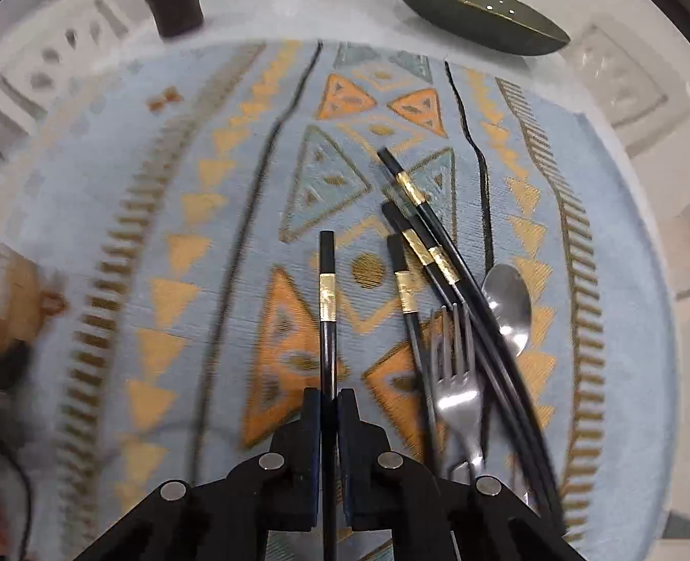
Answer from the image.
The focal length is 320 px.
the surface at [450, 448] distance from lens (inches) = 5.0
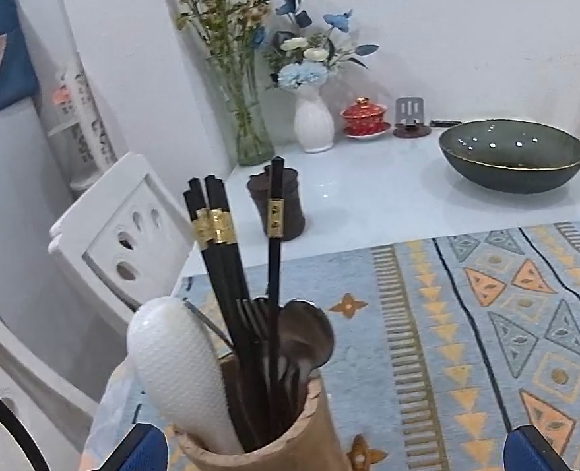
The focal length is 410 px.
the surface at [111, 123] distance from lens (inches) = 34.4
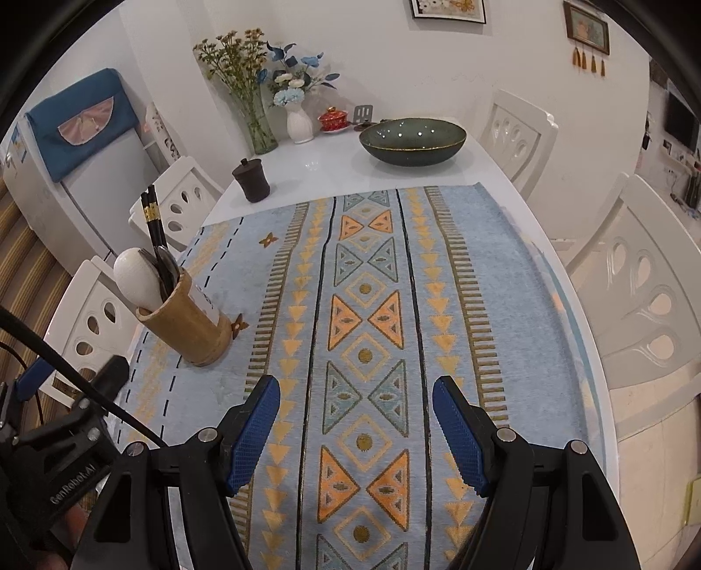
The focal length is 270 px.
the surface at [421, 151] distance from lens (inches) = 18.5
